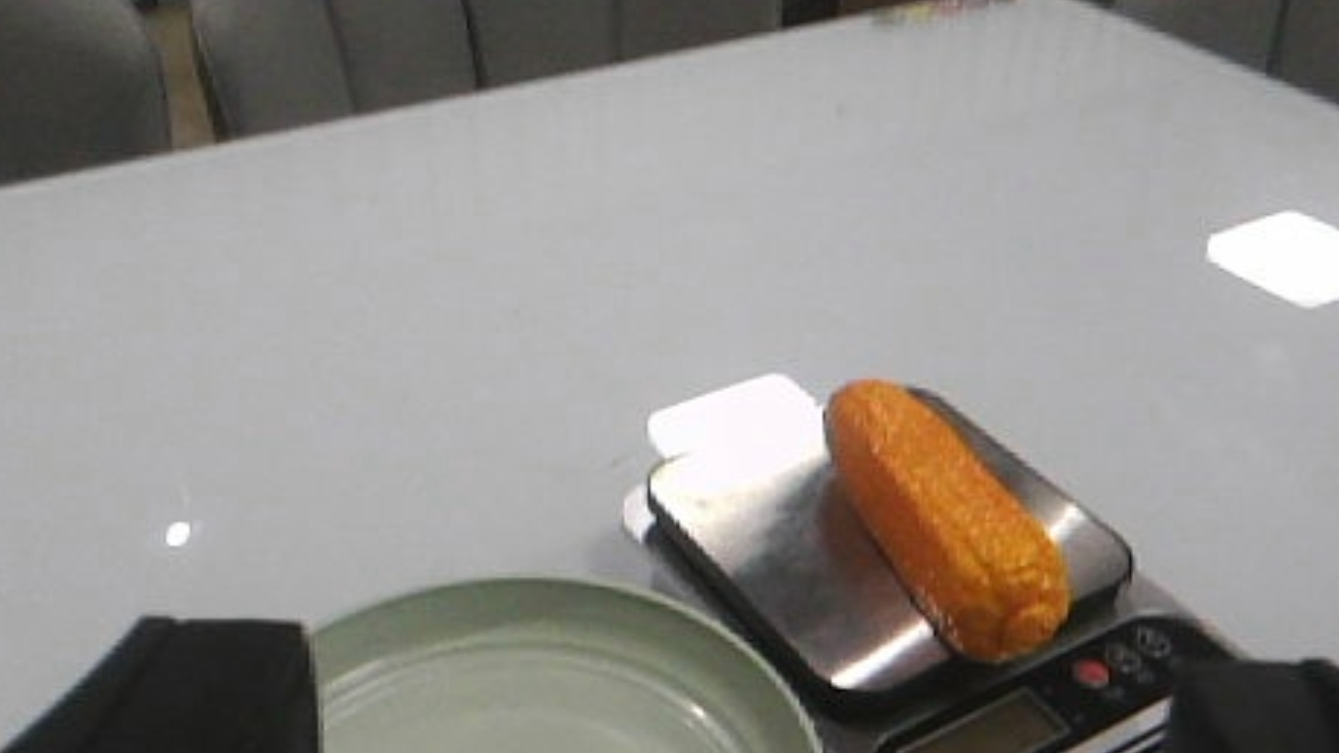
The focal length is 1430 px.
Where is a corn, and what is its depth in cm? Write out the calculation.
Location: (975, 561)
Edges: (887, 556), (995, 475)
Size in the image = √((995 − 887)² + (556 − 475)²) = 135 px
True size ≈ 4.4 cm
Distance from the camera = focal length × true size ÷ size in the image = 1430 × 4.4 ÷ 135 = 46.6 cm
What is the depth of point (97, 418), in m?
0.616
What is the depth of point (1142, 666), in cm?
47.9
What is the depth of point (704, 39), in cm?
121.5
